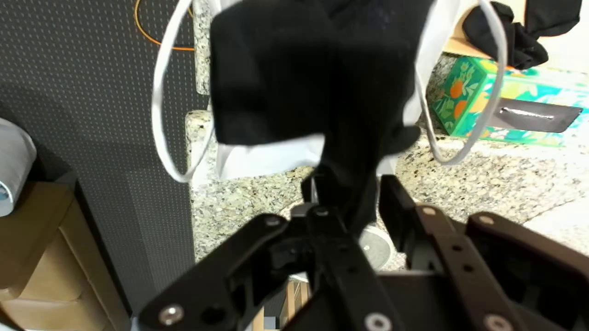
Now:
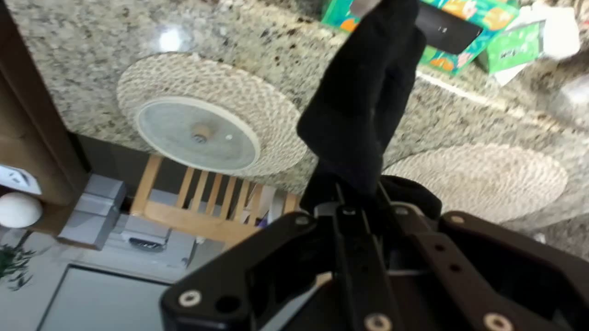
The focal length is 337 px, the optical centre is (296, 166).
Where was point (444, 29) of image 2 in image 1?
[551, 116]
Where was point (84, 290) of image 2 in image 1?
out of view
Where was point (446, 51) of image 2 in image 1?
[554, 132]
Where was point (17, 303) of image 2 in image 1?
out of view
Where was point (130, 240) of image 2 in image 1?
out of view
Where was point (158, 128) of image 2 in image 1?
hidden
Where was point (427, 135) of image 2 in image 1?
[542, 200]
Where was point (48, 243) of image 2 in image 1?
out of view
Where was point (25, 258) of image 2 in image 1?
out of view
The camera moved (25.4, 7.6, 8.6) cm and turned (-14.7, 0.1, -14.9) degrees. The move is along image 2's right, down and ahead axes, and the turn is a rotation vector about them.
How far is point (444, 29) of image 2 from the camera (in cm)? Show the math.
In image 1: (551, 116)
Lens distortion: small
Corrected for the turn = (551, 116) rotated by (14.7, -0.1, 14.9) degrees = (578, 96)
Parallax in x = 578 - 444 = 134 px
Pixels from centre = 578 - 296 = 282 px
Depth = (focal length × move right - pixels from centre × move ahead) / parallax = (337 × 25.4 - 282 × 8.6) / 134 = (8559.8 - 2425.2) / 134 = 6134.6 / 134 = 45.8 cm
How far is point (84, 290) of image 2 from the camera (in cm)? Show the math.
In image 1: out of view, so can't triangulate
Estimated depth ≈ 333.3 cm
